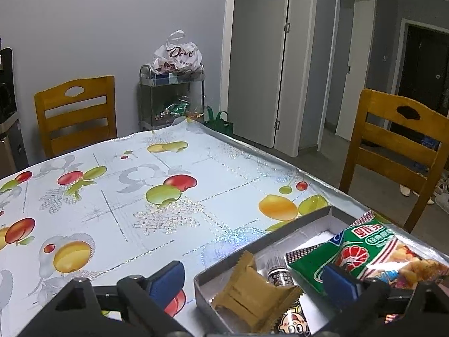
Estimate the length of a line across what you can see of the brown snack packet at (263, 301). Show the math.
Real size ~ 5.0 cm
Edge pixels: (229, 278), (282, 315)
Size in the image = sqrt((282 - 229)**2 + (315 - 278)**2) = 65 px
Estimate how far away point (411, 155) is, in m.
0.792
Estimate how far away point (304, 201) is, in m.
0.349
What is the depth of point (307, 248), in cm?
24.2
